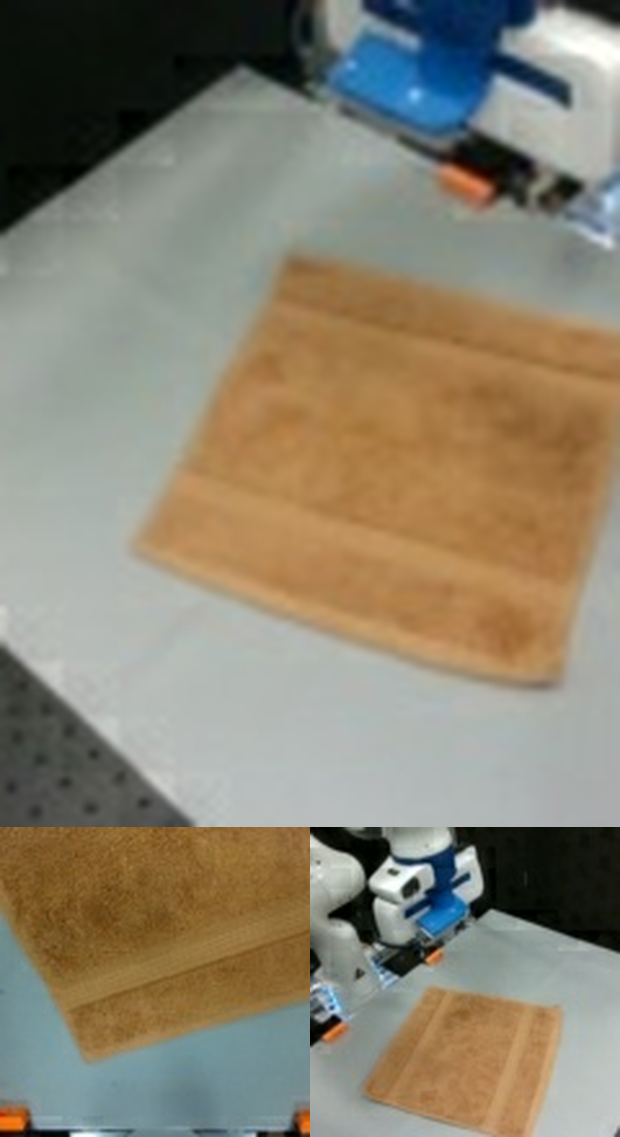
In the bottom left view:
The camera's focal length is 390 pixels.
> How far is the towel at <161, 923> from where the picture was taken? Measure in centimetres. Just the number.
30.4
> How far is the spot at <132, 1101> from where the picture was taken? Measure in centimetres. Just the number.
38.2
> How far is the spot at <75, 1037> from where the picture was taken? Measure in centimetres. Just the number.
35.1
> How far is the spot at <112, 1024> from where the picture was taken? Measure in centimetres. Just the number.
34.3
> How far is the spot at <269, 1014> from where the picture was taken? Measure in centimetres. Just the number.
34.0
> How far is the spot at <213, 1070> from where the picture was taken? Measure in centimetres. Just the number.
36.6
